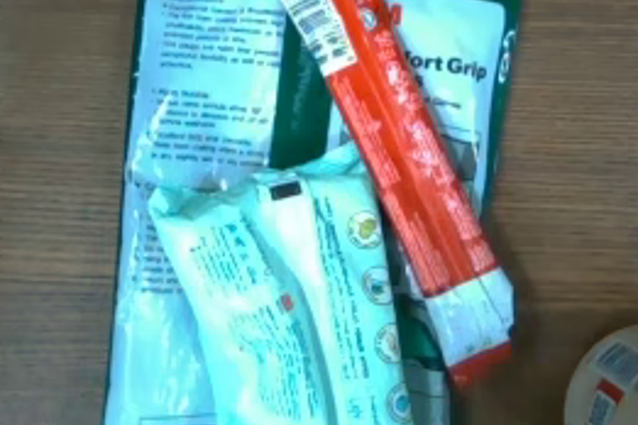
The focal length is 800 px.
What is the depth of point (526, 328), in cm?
30.1
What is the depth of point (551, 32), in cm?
30.6
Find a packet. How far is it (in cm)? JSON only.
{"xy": [275, 250], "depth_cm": 25.7}
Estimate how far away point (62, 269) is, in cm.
28.9
